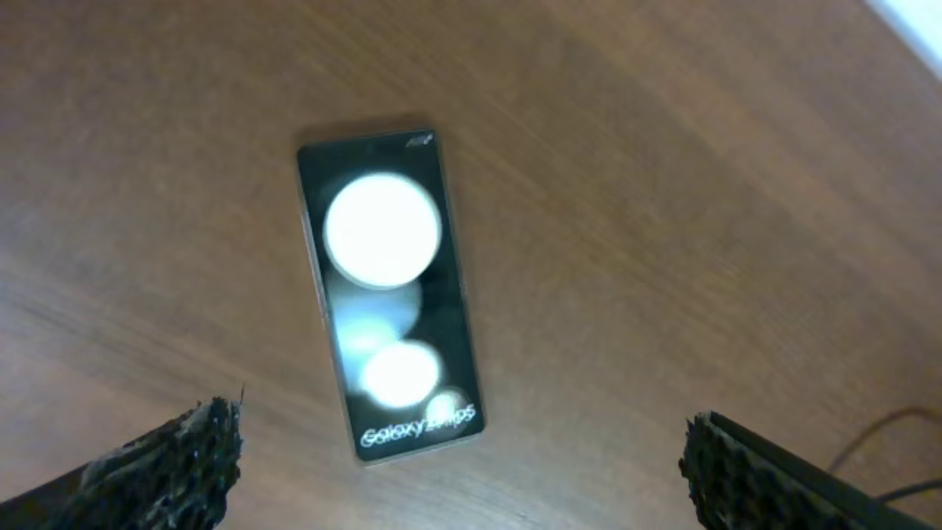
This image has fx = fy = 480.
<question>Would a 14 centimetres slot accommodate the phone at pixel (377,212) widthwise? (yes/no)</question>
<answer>yes</answer>
